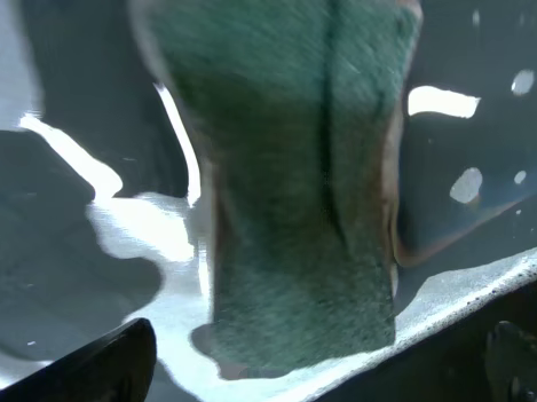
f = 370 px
How should the TCP move, along its own three axes, to reach the sponge?

0.7 cm left, 6.3 cm up, 1.9 cm forward

